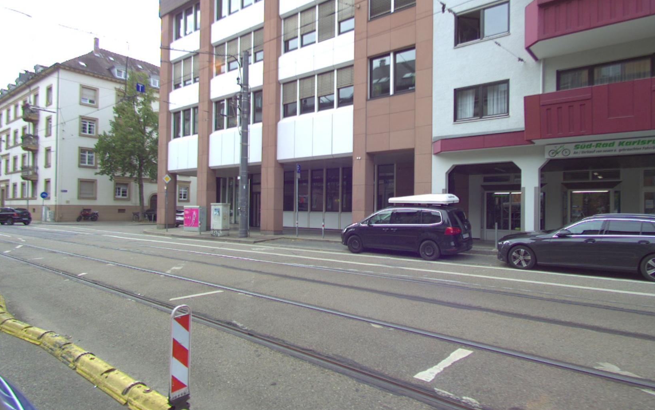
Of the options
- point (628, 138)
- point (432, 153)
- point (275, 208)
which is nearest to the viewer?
point (628, 138)

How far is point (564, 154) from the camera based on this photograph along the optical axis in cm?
1231

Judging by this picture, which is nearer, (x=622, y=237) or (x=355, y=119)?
(x=622, y=237)

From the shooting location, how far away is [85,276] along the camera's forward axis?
8.38 m

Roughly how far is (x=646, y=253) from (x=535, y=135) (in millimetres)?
4279

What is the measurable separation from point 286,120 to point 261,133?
5.84 feet

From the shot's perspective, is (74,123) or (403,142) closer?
(403,142)

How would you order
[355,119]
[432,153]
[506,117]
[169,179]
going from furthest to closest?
[169,179] → [355,119] → [432,153] → [506,117]

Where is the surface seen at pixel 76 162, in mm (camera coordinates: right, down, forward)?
(-25580, -4212, 40652)

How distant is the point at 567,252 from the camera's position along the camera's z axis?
9879mm

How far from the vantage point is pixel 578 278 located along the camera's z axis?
9.26 meters

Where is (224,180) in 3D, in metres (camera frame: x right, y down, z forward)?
(-8.17, -1.94, 31.74)

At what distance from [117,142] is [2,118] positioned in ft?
96.9

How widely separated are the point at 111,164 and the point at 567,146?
126ft

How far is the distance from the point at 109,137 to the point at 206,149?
2500cm

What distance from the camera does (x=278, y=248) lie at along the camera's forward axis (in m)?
16.9

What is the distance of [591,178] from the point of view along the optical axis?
15248 millimetres

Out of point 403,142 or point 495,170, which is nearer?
point 403,142

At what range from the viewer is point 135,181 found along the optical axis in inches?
1780

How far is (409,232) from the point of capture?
42.4ft

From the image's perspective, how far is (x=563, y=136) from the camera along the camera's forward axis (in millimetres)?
11352

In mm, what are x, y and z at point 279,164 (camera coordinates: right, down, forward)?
(-2502, -2083, 20807)

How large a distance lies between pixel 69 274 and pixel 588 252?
12.0m
